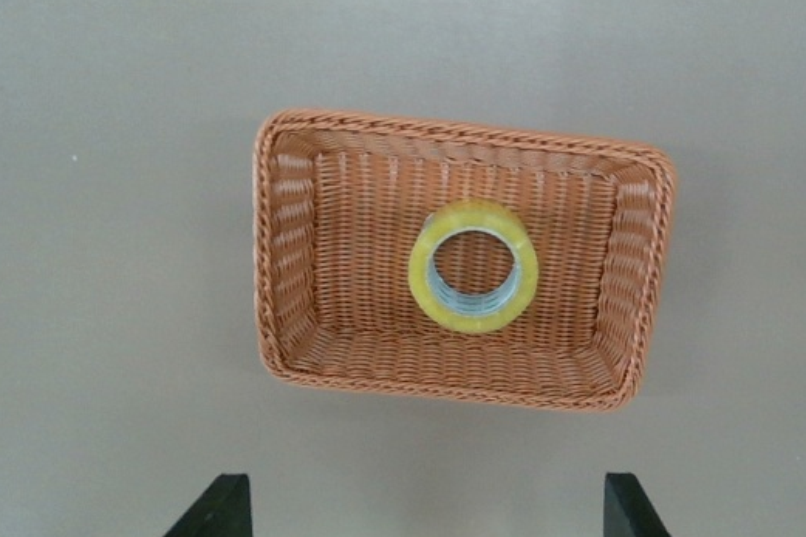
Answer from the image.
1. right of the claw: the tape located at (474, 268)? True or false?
true
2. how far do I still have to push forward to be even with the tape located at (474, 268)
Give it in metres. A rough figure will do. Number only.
0.41
